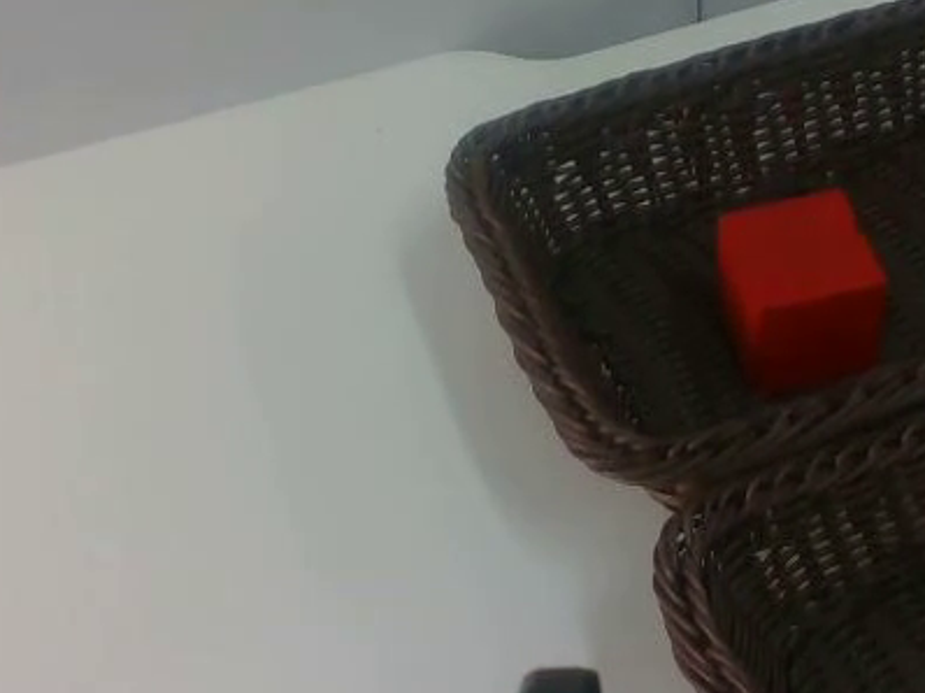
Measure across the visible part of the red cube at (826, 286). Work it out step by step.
Physical size ≈ 5.7 cm
Endpoints: (728, 309), (885, 274)
Size in the image = √((885 - 728)² + (309 - 274)²) = 161 px
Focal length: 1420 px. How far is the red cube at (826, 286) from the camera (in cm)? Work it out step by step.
Depth = focal length · physical size / size in the image = 1420 · 5.7 / 161 = 50.3 cm
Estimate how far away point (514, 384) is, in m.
0.571
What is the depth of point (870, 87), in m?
0.610
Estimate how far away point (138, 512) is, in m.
0.538
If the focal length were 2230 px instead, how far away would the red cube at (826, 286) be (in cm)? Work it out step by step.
Depth = focal length · physical size / size in the image = 2230 · 5.7 / 161 = 79.0 cm
